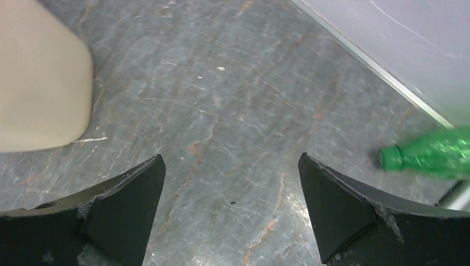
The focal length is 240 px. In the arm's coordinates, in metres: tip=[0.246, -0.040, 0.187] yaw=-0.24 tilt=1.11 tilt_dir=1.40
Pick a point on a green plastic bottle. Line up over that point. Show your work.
Green plastic bottle: pixel (436, 154)
Going straight down, the gripper lands at: (250, 174)
Gap right in the image ≈ 0.211 m
Gap up in the image ≈ 0.019 m
Image right, in the arm's axes = (cos(yaw), sin(yaw)) = (cos(-0.24), sin(-0.24)) = (0.971, -0.238)
Image up, in the arm's axes = (-sin(yaw), cos(yaw)) = (0.238, 0.971)
Move = gap right × image right + gap up × image up = 0.211 × (0.971, -0.238) + 0.019 × (0.238, 0.971) = (0.209, -0.032) m
New position = tip + move = (0.246, -0.040) + (0.209, -0.032) = (0.455, -0.072) m
Length of the move = √(0.209² + (-0.032)²) = 0.211 m
Already lined up (within 0.02 m)? 0.211 ≥ 0.02, so no
